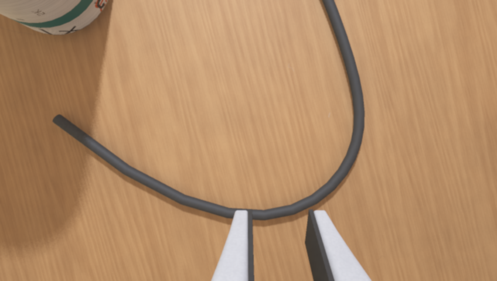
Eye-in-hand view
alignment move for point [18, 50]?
Needs 6 inches to the left and 2 inches up to point at point [18, 50].
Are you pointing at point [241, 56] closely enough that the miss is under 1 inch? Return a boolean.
False
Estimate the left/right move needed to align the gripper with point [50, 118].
Estimate: 5 inches to the left.
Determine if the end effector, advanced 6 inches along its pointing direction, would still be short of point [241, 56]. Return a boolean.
False
